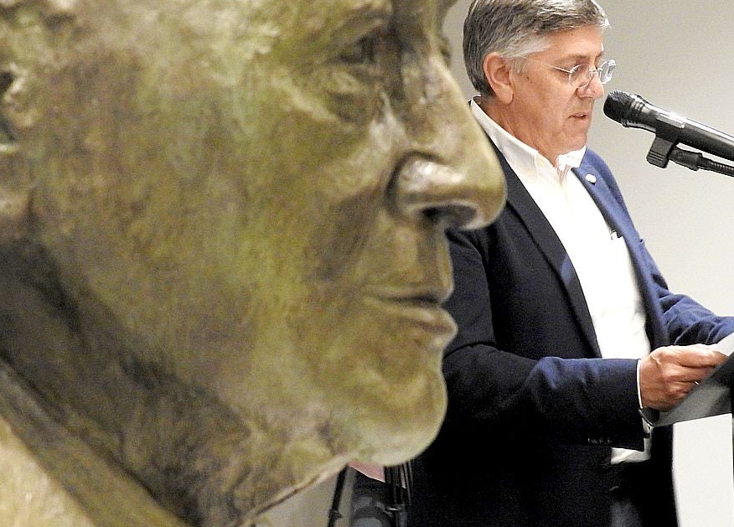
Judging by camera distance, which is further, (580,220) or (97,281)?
(580,220)

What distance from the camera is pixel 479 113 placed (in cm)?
218

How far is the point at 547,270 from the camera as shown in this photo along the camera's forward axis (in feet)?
6.37

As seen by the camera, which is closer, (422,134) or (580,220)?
(422,134)

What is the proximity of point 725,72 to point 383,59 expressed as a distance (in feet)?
9.51

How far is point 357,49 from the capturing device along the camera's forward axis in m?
0.73

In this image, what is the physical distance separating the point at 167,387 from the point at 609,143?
2953 millimetres

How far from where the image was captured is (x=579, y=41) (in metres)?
2.13

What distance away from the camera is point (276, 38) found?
0.70m

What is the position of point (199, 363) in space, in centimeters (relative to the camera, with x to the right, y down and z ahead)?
(-10, 6, 73)

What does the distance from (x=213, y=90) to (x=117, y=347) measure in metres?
0.16

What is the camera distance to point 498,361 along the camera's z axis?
6.07 feet

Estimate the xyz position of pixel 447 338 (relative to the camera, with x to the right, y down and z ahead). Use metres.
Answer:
(0.05, 0.05, 0.79)

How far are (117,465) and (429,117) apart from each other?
273mm

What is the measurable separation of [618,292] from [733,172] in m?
0.33

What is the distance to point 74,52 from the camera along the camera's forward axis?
26.8 inches

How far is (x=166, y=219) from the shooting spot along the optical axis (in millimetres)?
703

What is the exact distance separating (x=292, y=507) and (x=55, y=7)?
314 cm

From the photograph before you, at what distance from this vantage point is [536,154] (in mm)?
2104

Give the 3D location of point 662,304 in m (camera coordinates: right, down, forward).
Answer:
(0.51, 0.07, 2.24)

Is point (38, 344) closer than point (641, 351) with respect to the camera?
Yes
